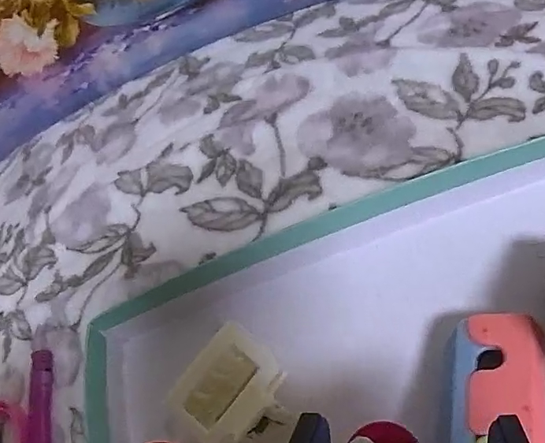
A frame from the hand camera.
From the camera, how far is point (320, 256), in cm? About 24.5 cm.
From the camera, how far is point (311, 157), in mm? Around 294 mm.
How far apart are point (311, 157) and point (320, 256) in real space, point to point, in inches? Looks like 2.9 in.
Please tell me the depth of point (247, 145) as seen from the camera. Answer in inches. It's about 12.7 in away.
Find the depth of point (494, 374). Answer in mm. Maybe 158 mm.
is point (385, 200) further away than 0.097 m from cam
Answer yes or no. yes
